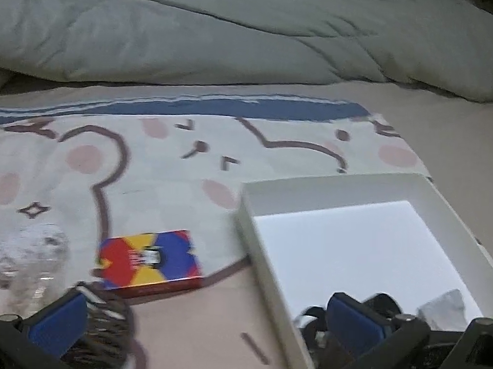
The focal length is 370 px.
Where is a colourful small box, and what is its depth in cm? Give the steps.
Position in the image: (143, 263)
Edge pixels: (99, 270), (195, 257)
Apparent span = √((195 - 99)² + (270 - 257)²) = 97 px
Real span ≈ 9.2 cm
Depth = focal length · real span / apparent span = 370 · 9.2 / 97 = 35.1 cm
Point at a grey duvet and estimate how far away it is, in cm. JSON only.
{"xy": [56, 3], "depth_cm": 55.5}
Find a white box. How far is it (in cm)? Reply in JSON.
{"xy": [358, 234], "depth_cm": 41.4}
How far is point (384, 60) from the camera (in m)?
0.744
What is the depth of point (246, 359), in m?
0.293
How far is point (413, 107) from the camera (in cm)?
73.3
